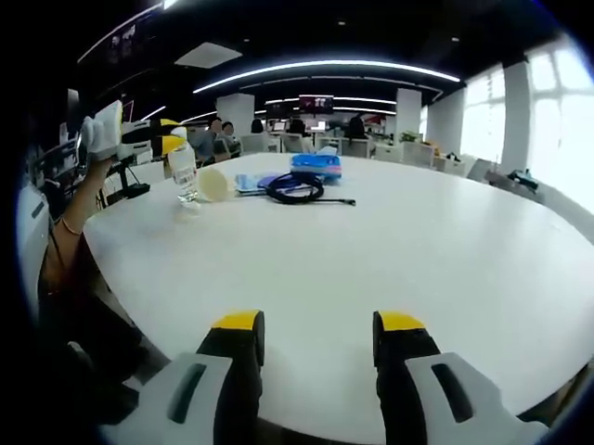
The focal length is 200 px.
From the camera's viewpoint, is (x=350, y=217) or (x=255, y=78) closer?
(x=350, y=217)

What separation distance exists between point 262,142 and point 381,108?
409.0 cm

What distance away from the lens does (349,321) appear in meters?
0.148

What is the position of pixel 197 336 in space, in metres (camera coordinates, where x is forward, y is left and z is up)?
(0.121, 0.093, -0.088)

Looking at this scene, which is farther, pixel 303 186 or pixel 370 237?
pixel 303 186

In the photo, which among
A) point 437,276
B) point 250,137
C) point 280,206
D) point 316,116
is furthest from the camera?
point 316,116

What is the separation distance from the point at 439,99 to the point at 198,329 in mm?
6996

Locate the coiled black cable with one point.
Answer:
[295,191]

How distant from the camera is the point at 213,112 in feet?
15.448

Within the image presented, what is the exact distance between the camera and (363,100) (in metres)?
4.943

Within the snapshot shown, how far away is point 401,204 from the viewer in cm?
40.7

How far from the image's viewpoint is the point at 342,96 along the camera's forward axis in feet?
16.088

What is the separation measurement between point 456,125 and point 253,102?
5762 millimetres

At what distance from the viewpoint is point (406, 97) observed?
180.05 inches

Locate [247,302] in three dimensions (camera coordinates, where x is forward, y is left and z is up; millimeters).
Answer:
(162, 59, -68)

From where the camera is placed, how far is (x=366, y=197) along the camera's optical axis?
17.29 inches

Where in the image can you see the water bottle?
[185,174]

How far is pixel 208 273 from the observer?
0.628ft

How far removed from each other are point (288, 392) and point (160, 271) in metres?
0.200

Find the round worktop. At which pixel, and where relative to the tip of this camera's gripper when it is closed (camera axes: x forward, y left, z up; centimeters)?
(390, 250), offset (11.5, -9.1, 2.5)

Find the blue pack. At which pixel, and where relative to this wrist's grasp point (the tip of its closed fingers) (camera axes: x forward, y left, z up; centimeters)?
(315,166), offset (35.8, 0.4, 21.2)
